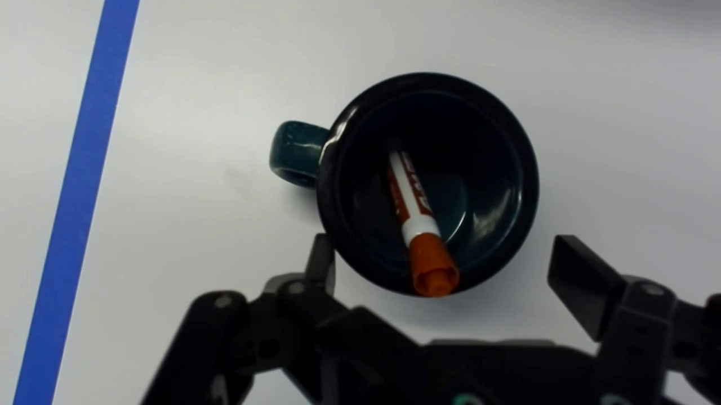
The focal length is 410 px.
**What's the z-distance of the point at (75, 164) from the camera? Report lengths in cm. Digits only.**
27.7

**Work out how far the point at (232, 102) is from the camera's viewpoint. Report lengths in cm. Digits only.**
28.3

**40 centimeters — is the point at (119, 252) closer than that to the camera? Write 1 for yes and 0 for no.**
1

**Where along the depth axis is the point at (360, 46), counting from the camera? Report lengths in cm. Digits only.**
28.9

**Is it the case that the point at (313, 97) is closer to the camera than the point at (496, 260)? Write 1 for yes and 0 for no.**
0

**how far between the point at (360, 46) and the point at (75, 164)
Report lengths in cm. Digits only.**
20.8

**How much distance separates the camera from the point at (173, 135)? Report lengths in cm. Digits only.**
28.0

